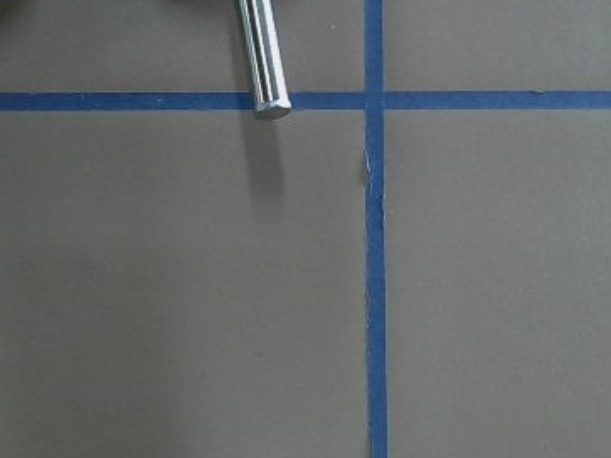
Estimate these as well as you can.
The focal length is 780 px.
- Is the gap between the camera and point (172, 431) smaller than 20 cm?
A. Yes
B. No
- B. No
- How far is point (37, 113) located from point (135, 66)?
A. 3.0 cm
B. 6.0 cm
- B. 6.0 cm
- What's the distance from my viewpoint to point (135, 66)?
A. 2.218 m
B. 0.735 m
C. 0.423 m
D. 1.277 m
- C. 0.423 m
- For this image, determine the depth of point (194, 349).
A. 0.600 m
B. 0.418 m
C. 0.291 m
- B. 0.418 m
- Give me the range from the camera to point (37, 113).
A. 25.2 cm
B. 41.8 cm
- B. 41.8 cm
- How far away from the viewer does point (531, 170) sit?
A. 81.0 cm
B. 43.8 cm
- B. 43.8 cm
